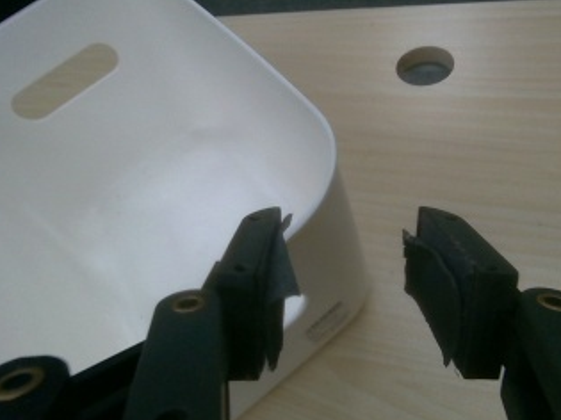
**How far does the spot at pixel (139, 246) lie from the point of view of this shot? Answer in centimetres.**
33.1

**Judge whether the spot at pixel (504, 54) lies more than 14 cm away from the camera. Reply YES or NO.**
YES.

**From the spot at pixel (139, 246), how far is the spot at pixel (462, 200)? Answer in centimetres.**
25.6

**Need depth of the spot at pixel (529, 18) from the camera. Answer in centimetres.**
32.3

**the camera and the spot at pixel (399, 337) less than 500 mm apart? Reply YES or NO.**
YES.

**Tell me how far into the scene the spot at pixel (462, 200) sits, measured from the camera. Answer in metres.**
0.265

